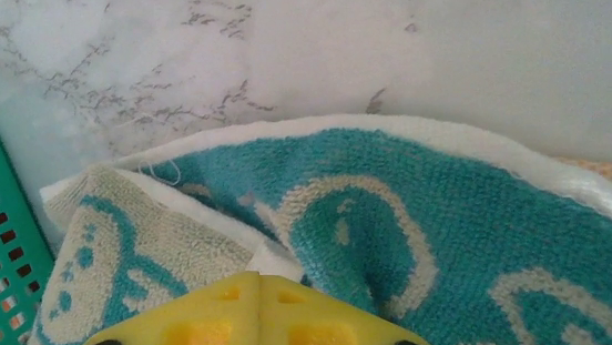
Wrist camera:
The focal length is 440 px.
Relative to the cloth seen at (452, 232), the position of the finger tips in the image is lower.
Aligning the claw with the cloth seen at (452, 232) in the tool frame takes 3.8 centimetres to the right and 1.7 centimetres up.
